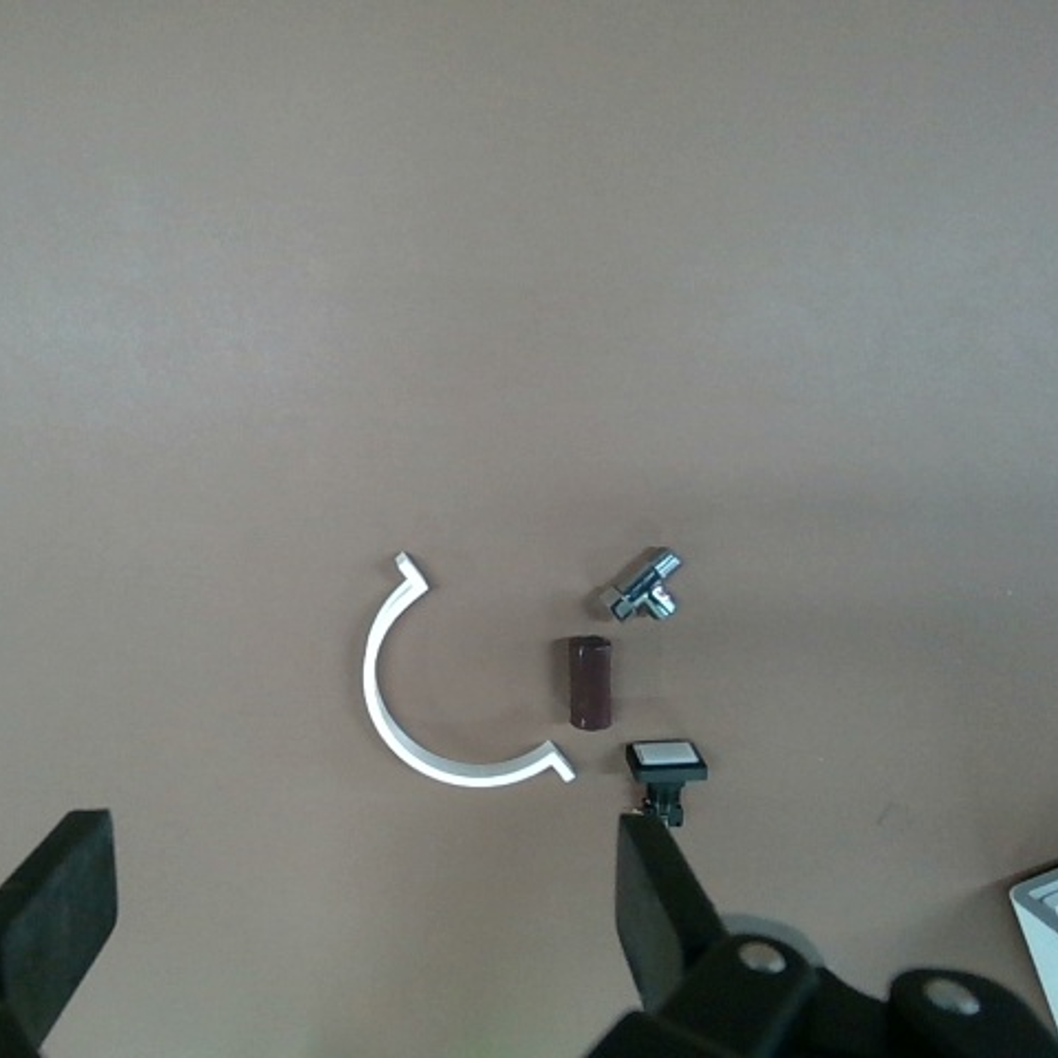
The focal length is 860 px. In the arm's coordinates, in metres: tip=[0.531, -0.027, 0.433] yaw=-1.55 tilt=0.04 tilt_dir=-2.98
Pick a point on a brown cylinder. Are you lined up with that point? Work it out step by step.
Brown cylinder: at (591, 651)
Where the gripper would land: (401, 550)
Error right in the picture ~ 0.129 m
Error up in the picture ~ -0.070 m
Picture right, in the arm's axes = (cos(yaw), sin(yaw)) = (cos(-1.55), sin(-1.55)) = (0.021, -1.000)
Picture up, in the arm's axes = (-sin(yaw), cos(yaw)) = (1.000, 0.021)
Move = error right * picture right + error up * picture up = 0.129 * (0.021, -1.000) + (-0.070) * (1.000, 0.021) = (-0.067, -0.130) m
New position = tip + move = (0.531, -0.027) + (-0.067, -0.130) = (0.464, -0.157) m
Distance to move = sqrt((-0.067)**2 + (-0.130)**2) = 0.146 m
Lined up (within 0.02 m)? 0.146 >= 0.02, so no
